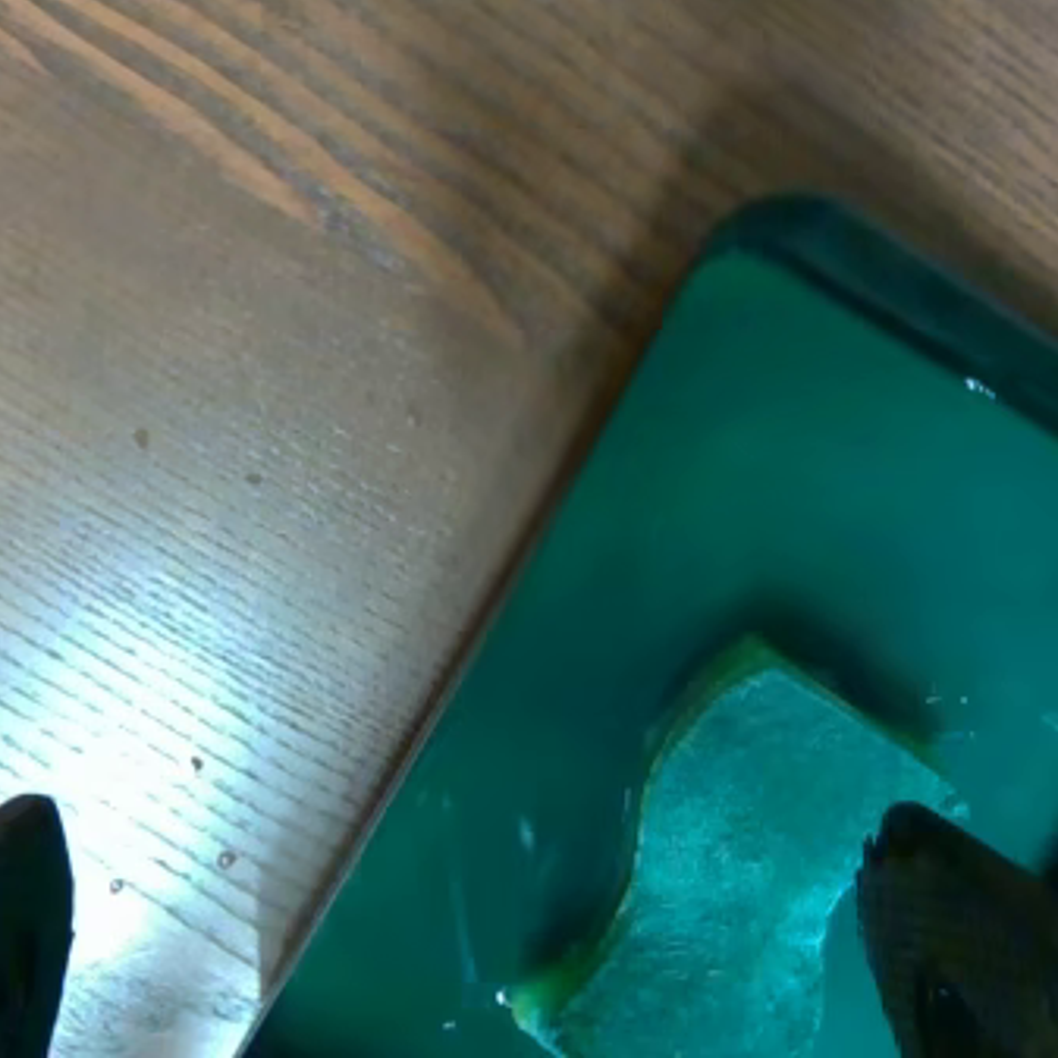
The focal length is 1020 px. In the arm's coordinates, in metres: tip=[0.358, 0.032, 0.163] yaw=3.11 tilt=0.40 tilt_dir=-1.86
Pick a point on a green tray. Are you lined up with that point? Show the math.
Green tray: at (933, 434)
Going straight down, the gripper lands at: (391, 576)
Gap right in the picture ~ 0.146 m
Gap up in the picture ~ 0.039 m
Picture right, in the arm's axes = (cos(yaw), sin(yaw)) = (cos(3.11), sin(3.11)) = (-1.000, 0.032)
Picture up, in the arm's axes = (-sin(yaw), cos(yaw)) = (-0.032, -1.000)
Move = gap right * picture right + gap up * picture up = 0.146 * (-1.000, 0.032) + 0.039 * (-0.032, -1.000) = (-0.147, -0.034) m
New position = tip + move = (0.358, 0.032) + (-0.147, -0.034) = (0.211, -0.002) m
Distance to move = sqrt((-0.147)**2 + (-0.034)**2) = 0.151 m
Lined up (within 0.02 m)? 0.151 >= 0.02, so no
